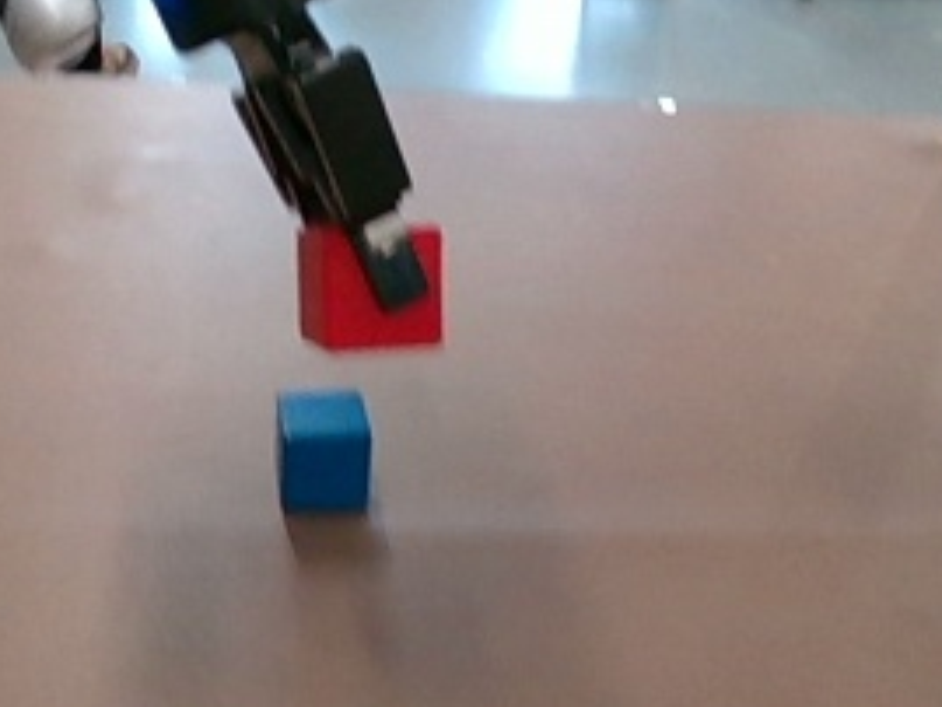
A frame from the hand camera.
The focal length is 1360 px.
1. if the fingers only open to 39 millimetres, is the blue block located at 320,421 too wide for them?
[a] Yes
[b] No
a
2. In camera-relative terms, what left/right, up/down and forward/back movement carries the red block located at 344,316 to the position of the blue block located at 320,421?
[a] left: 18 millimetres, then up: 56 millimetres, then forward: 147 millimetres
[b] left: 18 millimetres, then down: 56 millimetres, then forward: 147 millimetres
b
